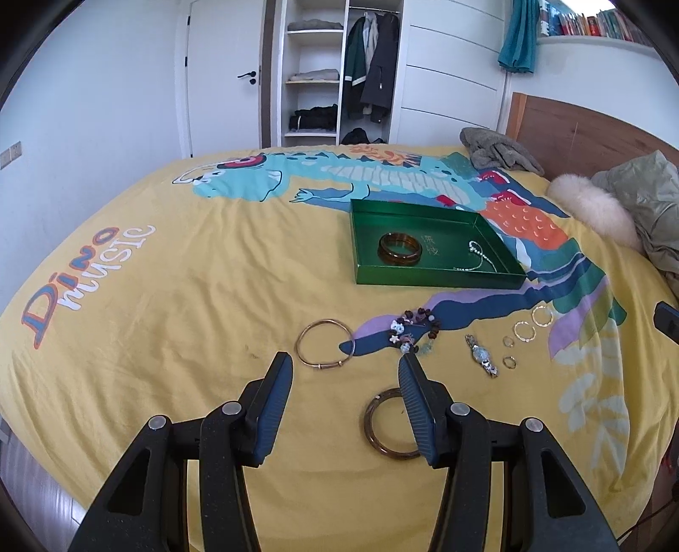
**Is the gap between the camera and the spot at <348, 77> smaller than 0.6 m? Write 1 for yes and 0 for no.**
0

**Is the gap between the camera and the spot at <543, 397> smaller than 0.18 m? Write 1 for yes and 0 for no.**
0

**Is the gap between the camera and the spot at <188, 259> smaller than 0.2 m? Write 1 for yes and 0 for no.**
0

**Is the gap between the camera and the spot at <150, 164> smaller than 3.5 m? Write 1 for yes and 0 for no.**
1

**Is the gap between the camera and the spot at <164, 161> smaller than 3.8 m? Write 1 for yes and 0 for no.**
1

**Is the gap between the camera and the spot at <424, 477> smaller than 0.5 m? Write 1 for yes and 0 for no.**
1

